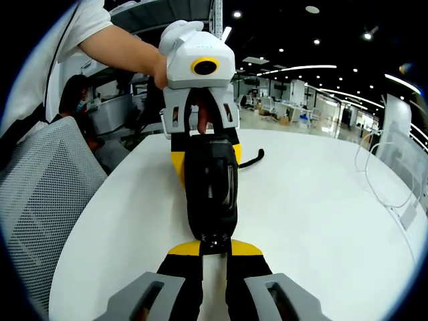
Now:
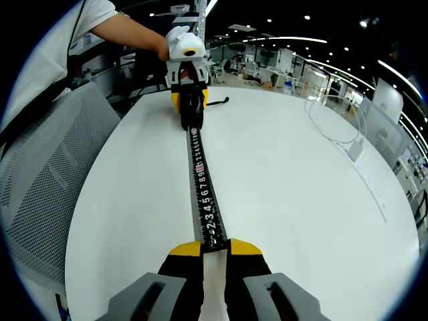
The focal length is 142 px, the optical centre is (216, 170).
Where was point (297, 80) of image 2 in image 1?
[311, 112]
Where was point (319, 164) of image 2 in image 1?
out of view
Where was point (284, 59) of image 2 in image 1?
[297, 91]
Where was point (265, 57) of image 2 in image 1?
[278, 90]
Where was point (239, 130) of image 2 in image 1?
[295, 229]
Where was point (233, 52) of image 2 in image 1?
[248, 87]
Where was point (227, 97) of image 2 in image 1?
[261, 151]
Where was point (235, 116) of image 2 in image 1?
[282, 192]
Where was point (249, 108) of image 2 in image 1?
[295, 170]
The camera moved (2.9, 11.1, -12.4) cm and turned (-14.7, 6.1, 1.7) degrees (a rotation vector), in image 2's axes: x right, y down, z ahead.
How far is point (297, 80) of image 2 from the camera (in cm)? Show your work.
In image 1: (311, 112)
Lens distortion: too large to triangulate
Depth ≈ 367.8 cm
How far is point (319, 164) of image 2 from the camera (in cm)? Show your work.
In image 1: out of view, so can't triangulate
Depth ≈ 22.7 cm
